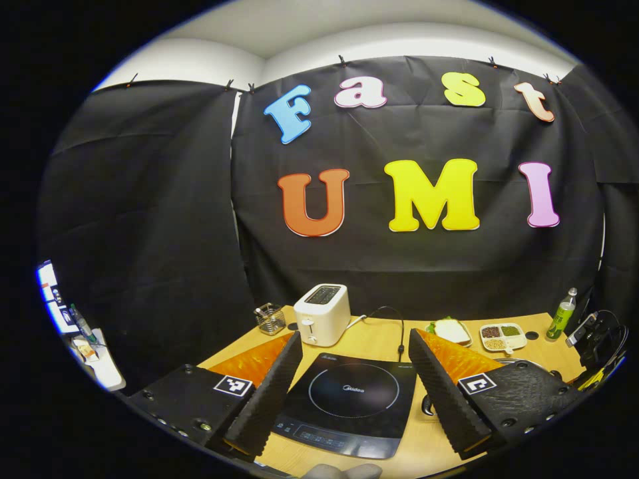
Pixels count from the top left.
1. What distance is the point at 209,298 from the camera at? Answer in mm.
847 mm
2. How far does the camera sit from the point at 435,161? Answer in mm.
654 mm
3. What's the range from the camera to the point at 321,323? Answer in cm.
55.9 cm
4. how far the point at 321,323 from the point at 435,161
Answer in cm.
74.3 cm
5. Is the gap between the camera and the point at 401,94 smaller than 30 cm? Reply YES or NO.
NO
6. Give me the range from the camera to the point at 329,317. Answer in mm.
564 mm
